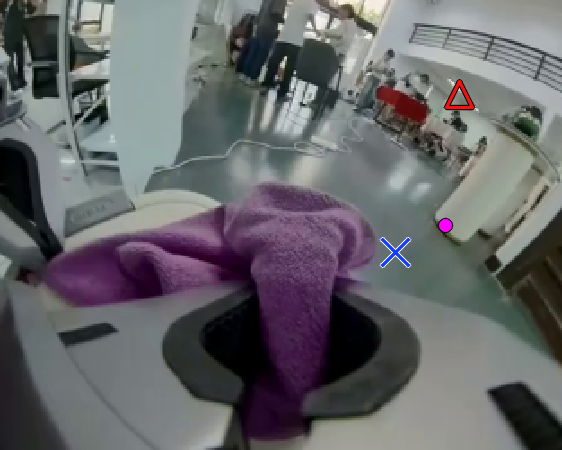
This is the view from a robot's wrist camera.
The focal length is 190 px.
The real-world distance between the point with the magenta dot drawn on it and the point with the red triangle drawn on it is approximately 7.00 m.
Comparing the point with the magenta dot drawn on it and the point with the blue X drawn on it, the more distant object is the point with the magenta dot drawn on it.
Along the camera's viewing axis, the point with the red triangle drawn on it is 3.76 m out.
